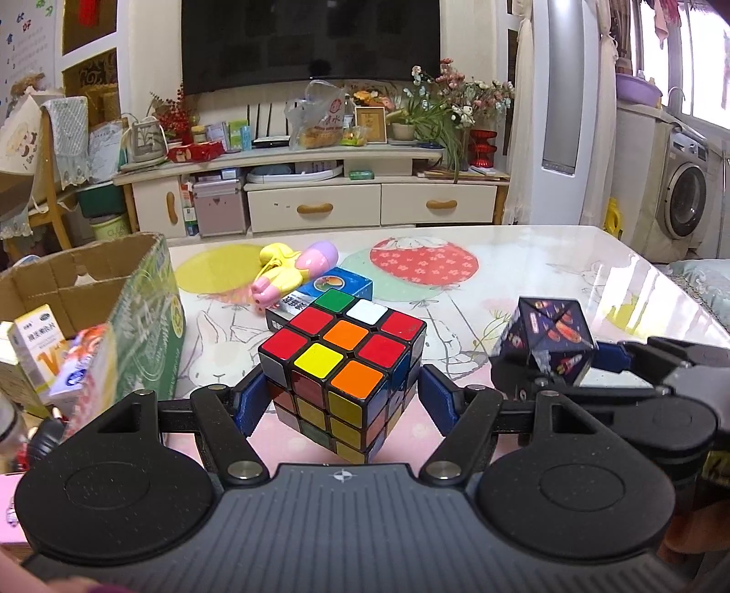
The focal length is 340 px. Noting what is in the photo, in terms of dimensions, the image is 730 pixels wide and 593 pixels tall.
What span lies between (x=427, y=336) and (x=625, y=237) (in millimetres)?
1925

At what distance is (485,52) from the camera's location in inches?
52.66

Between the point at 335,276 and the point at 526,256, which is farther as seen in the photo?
the point at 526,256

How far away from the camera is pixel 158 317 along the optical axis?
198 mm

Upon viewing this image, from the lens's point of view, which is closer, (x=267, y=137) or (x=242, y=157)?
(x=242, y=157)

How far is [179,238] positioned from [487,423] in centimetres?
142.6

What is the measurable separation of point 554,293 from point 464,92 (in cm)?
143.0

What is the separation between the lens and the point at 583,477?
48mm

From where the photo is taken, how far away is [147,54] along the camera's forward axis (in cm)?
106.3

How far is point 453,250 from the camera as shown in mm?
419

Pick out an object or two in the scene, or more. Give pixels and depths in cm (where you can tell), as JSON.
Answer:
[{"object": "blue carton", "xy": [355, 285]}, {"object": "dark folding cube", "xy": [545, 333]}, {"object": "table", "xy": [570, 274], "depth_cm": 37.6}, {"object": "puzzle cube", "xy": [342, 370], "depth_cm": 11.0}]

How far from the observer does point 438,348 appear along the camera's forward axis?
265 mm

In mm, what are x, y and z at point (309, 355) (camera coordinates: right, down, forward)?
(-13, 22, 115)

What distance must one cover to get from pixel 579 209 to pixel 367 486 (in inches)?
68.57

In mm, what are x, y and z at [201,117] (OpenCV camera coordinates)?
(-666, -787, 1293)

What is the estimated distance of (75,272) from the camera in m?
0.22

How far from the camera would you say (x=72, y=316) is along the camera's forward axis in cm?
23.3

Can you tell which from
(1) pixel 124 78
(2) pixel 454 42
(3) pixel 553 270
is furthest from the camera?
(2) pixel 454 42
